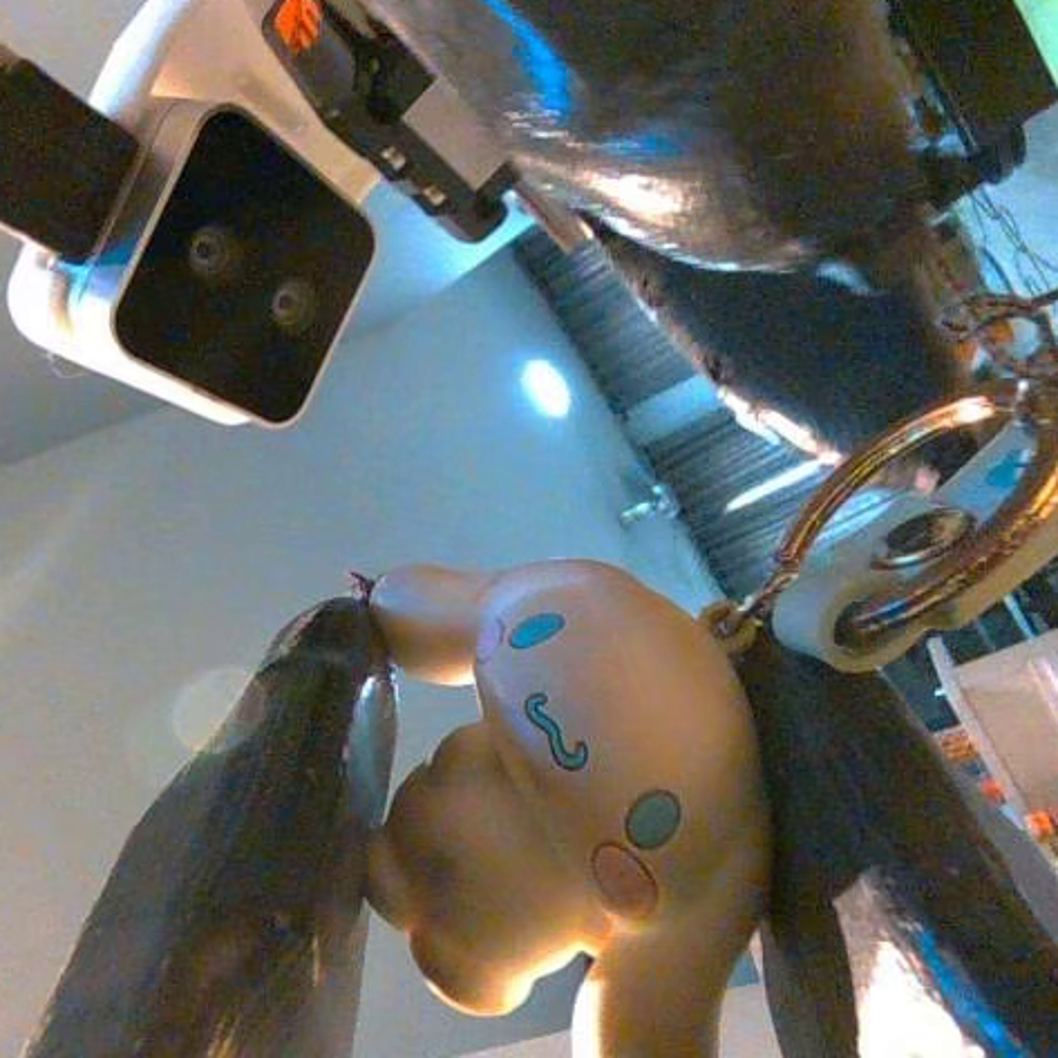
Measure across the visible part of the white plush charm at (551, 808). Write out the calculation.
Real size ~ 3.4 cm
Opposite edges: (392, 807), (766, 811)
Apparent size = sqrt((766 - 392)**2 + (811 - 807)**2) = 374 px
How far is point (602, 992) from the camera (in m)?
0.072
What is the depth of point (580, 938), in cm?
7.6
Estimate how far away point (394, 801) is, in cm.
8.7
